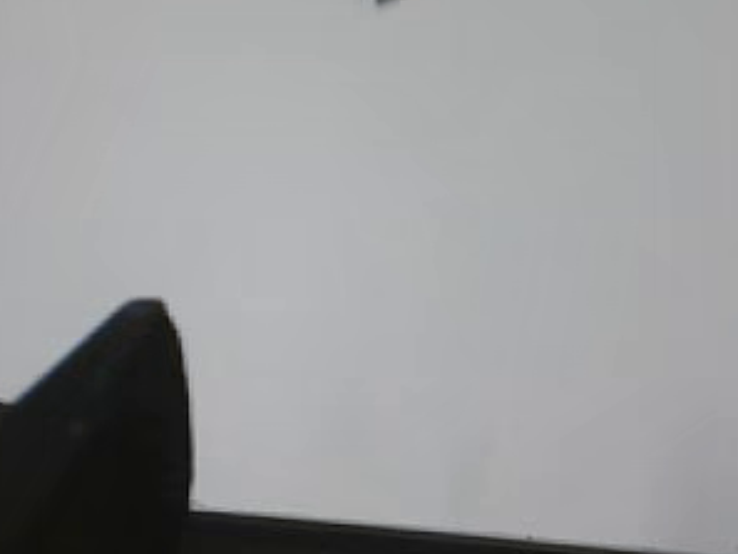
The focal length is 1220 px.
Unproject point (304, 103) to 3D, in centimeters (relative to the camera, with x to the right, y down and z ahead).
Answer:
(-1.9, -5.2, 36.4)

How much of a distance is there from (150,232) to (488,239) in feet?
0.317

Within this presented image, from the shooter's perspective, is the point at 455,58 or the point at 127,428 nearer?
the point at 127,428

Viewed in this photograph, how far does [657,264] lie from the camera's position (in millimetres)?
332

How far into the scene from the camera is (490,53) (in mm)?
361

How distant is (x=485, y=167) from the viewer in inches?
13.73

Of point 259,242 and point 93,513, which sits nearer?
point 93,513

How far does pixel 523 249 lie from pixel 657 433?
0.201 ft

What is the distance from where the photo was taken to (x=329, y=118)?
361 millimetres

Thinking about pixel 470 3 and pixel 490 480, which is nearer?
pixel 490 480

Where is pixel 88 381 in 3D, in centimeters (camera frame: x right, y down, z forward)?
(-2.2, 0.8, 10.3)

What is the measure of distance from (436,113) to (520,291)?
0.200 feet

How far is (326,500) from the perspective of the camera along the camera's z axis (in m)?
0.324

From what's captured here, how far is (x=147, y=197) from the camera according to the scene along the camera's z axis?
36.1cm

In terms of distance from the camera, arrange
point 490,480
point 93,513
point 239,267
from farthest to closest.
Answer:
point 239,267 → point 490,480 → point 93,513

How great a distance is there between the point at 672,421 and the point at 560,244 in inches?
2.23

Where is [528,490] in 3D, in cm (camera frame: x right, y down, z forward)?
(4.1, 5.4, 31.7)

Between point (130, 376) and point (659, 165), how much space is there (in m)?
0.260

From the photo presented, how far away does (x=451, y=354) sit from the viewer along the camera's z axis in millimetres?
332

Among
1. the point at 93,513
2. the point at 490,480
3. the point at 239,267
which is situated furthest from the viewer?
the point at 239,267

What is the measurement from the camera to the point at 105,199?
0.363 meters

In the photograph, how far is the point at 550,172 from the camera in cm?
34.5

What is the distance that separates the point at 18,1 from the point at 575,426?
21.8 centimetres
